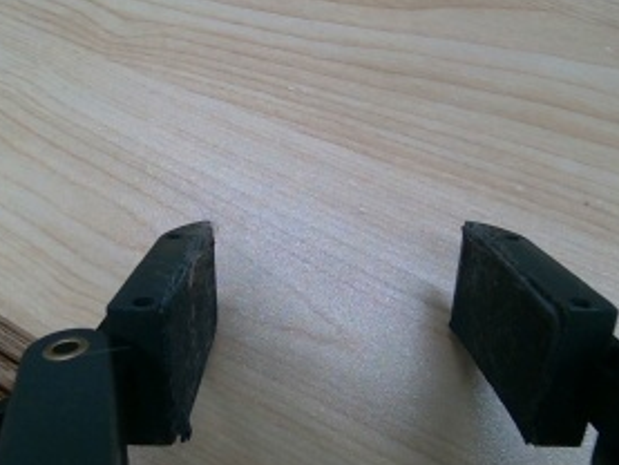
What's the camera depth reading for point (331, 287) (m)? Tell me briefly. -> Roughly 0.112 meters from the viewpoint.
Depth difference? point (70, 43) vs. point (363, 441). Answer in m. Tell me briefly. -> 0.057 meters, approximately.
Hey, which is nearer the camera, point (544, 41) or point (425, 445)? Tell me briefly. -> It looks like point (425, 445) is nearer.
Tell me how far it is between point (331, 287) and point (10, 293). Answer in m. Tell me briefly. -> I get 0.074 meters.
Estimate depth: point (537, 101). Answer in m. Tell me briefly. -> Maybe 0.143 meters.
